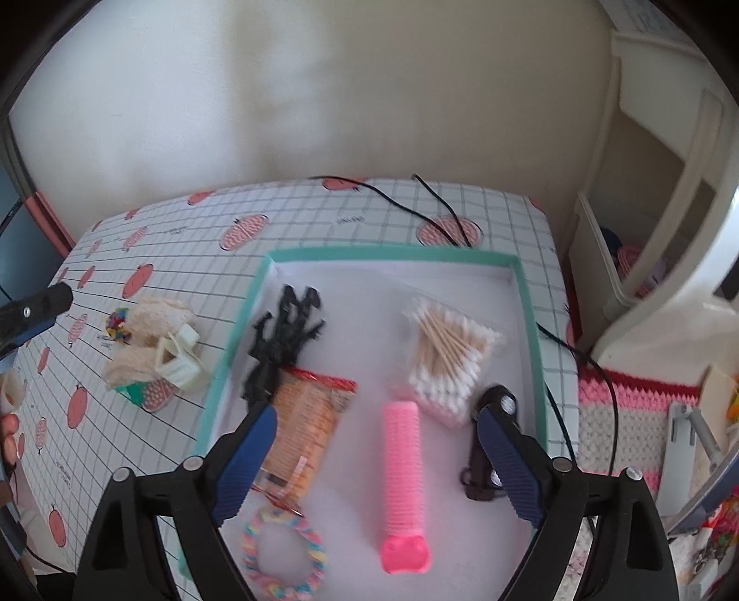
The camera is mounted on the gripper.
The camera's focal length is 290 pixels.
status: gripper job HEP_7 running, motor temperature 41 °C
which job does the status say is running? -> the status says job HEP_7 is running.
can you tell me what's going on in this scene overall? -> a shallow tray full of small odds and ends sits on a table with a white grid-patterned cover dotted with red fruit shapes, and two black gripper arms reach in from the bottom. a crumpled cloth-like bundle and some black cables lie on the table outside it. there's a pale wall behind and some white furniture off to the right.
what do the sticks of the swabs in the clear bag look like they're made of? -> they look like they're made of wood.
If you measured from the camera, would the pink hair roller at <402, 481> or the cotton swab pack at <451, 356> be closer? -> The pink hair roller
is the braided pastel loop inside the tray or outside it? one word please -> inside
